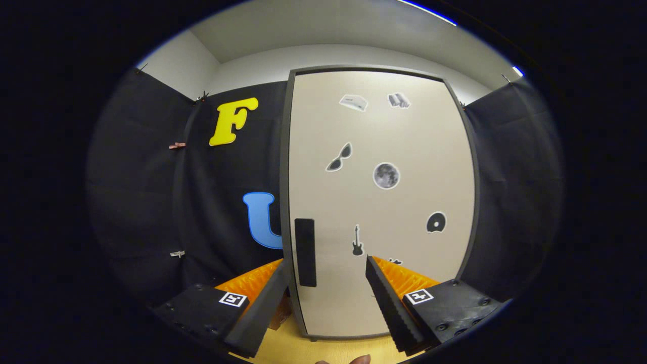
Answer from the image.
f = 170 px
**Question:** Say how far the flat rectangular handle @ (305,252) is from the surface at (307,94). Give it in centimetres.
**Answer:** A string stretched from the flat rectangular handle @ (305,252) to the surface at (307,94) would measure 38.0 centimetres.

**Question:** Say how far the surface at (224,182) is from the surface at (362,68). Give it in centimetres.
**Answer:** A string stretched from the surface at (224,182) to the surface at (362,68) would measure 93.4 centimetres.

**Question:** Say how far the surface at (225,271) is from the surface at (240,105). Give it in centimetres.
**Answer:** A string stretched from the surface at (225,271) to the surface at (240,105) would measure 124.9 centimetres.

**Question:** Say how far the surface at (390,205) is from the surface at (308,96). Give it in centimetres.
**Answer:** A string stretched from the surface at (390,205) to the surface at (308,96) would measure 31.0 centimetres.

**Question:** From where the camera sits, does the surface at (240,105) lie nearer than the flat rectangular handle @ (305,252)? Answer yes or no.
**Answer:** no

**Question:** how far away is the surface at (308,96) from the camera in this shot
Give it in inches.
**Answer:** Seen from the camera, the surface at (308,96) lies at a depth of 12.3 inches.

